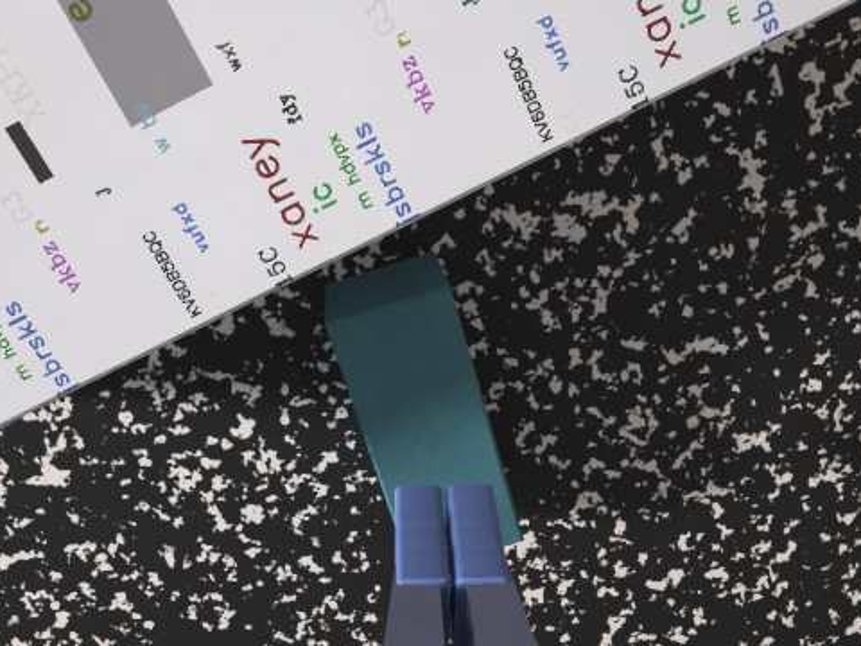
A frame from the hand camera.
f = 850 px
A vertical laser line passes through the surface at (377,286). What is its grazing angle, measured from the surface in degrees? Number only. 0
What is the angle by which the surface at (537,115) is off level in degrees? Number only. 0
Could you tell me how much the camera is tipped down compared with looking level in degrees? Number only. 71
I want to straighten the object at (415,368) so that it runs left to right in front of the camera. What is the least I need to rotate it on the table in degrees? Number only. 74
